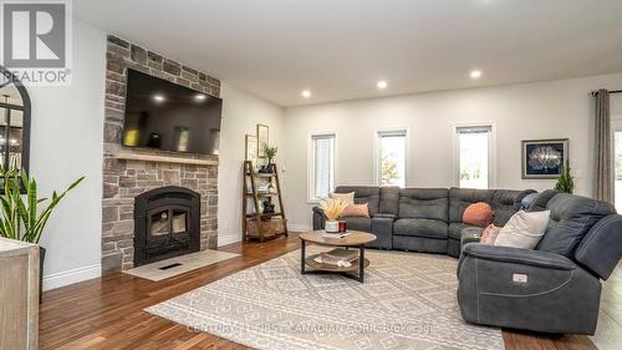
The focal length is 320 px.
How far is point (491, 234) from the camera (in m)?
3.136
